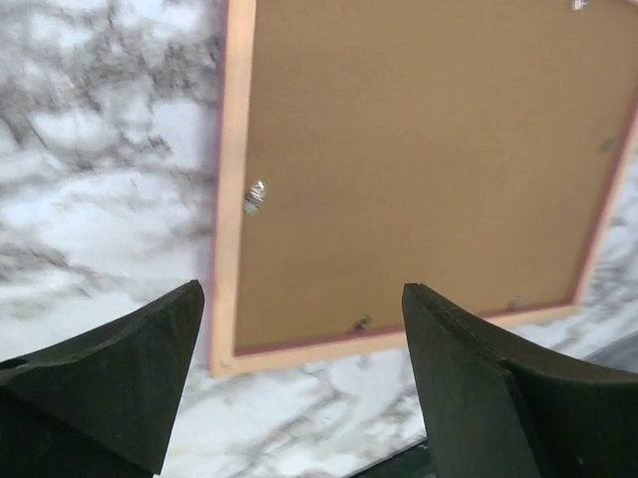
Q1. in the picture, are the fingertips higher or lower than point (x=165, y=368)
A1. In the picture, the fingertips appear higher than point (x=165, y=368).

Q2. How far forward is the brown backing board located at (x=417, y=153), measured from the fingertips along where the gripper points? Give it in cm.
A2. 16.6 cm in the pointing direction.

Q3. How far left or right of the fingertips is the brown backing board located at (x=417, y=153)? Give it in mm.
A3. Best guess: 80 mm right.

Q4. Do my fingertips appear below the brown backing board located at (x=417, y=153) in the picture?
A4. Yes.

